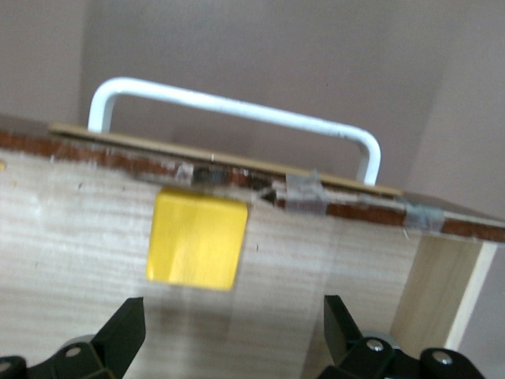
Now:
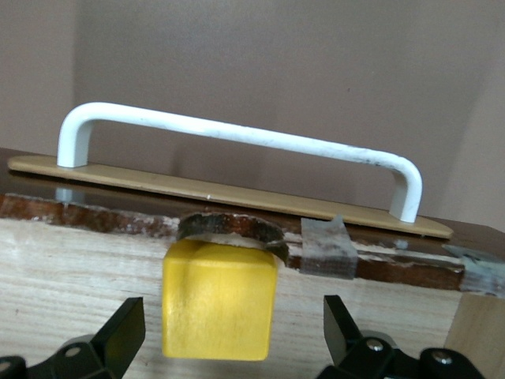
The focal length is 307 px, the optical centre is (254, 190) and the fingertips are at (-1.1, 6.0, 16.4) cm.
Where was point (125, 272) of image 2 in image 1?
[134, 230]
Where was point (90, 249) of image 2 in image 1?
[104, 209]
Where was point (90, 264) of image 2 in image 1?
[103, 222]
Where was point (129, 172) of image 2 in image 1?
[146, 138]
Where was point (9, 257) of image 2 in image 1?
[32, 215]
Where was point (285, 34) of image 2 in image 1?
[273, 33]
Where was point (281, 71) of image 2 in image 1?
[269, 66]
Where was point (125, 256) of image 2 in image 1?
[134, 215]
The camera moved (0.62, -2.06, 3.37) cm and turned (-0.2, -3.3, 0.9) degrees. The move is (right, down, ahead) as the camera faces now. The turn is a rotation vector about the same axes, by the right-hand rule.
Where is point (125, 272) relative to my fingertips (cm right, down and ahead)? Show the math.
Match in image 1: (134, 230)
Lens distortion: small
With the camera's turn undone = (134, 230) rotated by (0.2, 3.3, -0.9) degrees = (155, 230)
Parallax in y = 230 - 272 = -42 px
Pixels from centre = 230 - 190 = 40 px
Depth = (focal length · move down - pixels from centre · move ahead) / parallax = (307 · (-2.06) - 40 · 3.37) / (-42) = (-632.42 - 134.8) / (-42) = -767.22 / (-42) = 18.3 cm
Right of the camera = (x - centre x) · depth / focal length = (125 - 254) · 18.3 / 307 = -7.7 cm
Down from the camera = (y - centre y) · depth / focal length = (272 - 190) · 18.3 / 307 = 4.9 cm
Offset = (right, down, depth) - fingertips = (-7.7, 4.9, 18.3) - (-1.1, 6.0, 16.4) = (-6.6, -1.1, 1.9) cm
Between the fingers? no
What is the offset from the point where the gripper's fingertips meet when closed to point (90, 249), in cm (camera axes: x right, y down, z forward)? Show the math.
Match in image 1: (104, 209)
Lens distortion: small
With the camera's turn undone = (104, 209) rotated by (0.2, 3.3, -0.9) degrees = (126, 210)
Parallax in y = 210 - 249 = -39 px
Pixels from centre = 210 - 190 = 20 px
Depth = (focal length · move down - pixels from centre · move ahead) / parallax = (307 · (-2.06) - 20 · 3.37) / (-39) = (-632.42 - 67.4) / (-39) = -699.82 / (-39) = 17.9 cm
Right of the camera ≈ -9.7 cm
Down from the camera ≈ 3.5 cm
Offset = (right, down, depth) - fingertips = (-9.7, 3.5, 17.9) - (-1.1, 6.0, 16.4) = (-8.6, -2.5, 1.5) cm
Between the fingers? no
